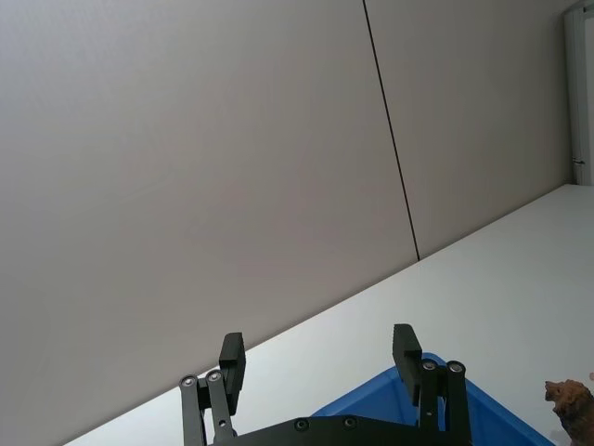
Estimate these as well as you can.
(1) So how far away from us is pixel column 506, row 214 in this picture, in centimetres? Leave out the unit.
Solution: 76.1
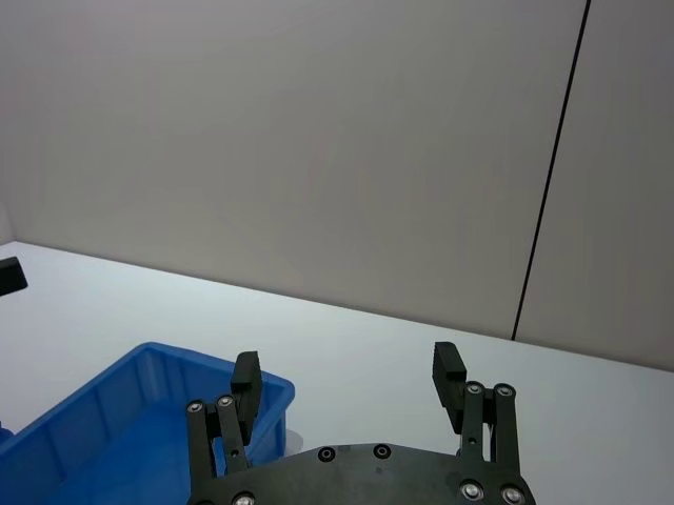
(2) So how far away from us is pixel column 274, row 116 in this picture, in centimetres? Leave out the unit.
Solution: 56.9
